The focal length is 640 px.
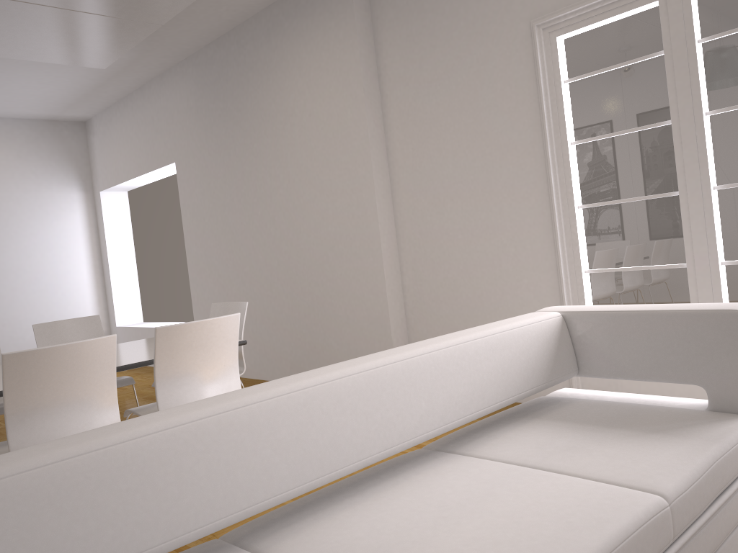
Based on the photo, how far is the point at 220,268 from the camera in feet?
22.5

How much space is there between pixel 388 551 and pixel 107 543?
0.57 metres

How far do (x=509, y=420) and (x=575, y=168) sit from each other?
7.50 ft

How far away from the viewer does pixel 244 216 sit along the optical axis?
643 cm

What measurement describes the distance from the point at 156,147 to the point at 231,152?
1.69 m

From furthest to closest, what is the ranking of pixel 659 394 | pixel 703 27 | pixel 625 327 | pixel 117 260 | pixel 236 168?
pixel 117 260 → pixel 236 168 → pixel 659 394 → pixel 703 27 → pixel 625 327

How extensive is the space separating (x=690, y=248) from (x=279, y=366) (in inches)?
155

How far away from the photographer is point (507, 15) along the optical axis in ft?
13.9

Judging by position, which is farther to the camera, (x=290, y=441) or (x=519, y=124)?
(x=519, y=124)

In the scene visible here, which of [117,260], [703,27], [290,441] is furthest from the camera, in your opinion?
[117,260]

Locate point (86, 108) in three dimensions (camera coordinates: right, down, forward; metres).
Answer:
(-3.77, -2.06, 8.51)

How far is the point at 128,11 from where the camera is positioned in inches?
203

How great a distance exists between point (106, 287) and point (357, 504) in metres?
8.48

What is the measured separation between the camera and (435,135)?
478 centimetres

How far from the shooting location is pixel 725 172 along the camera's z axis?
3.43 m

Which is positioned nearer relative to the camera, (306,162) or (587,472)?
(587,472)

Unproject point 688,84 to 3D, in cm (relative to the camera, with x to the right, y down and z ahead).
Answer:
(174, -97, 347)

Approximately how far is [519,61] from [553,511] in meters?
3.38

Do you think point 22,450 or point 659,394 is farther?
point 659,394

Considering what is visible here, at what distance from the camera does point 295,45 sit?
5586 mm

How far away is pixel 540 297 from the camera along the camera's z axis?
14.0 feet

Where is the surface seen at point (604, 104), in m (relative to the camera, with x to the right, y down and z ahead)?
(1.43, -0.96, 3.87)

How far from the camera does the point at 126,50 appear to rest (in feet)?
19.8
